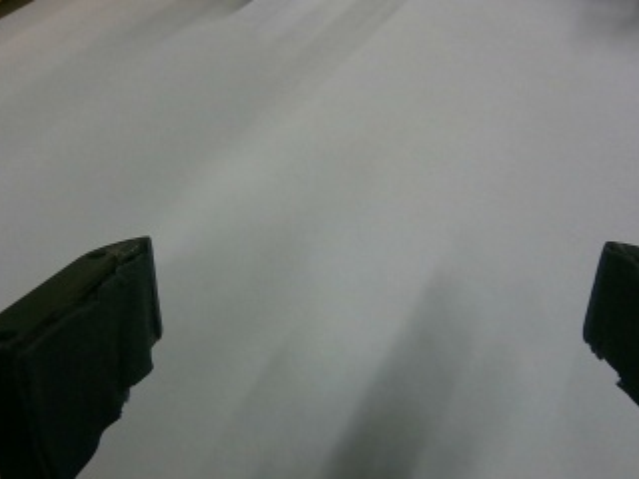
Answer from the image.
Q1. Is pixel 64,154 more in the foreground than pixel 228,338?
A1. no

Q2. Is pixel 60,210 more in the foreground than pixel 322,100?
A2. yes

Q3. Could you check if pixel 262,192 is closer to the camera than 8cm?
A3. no

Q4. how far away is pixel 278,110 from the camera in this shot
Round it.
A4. 19cm

